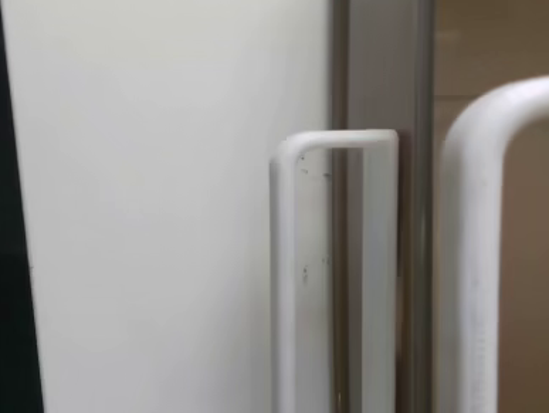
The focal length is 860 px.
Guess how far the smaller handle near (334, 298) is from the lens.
~12.3 in
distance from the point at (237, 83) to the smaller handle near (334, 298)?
~3.3 in
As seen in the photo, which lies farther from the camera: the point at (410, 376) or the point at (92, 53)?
The point at (92, 53)
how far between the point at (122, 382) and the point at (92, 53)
~4.5 in
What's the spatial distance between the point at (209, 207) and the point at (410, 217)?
~3.6 in
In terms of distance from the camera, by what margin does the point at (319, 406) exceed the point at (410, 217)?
~3.1 in
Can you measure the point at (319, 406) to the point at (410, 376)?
~3.3 in
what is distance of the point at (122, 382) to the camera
~12.0 in
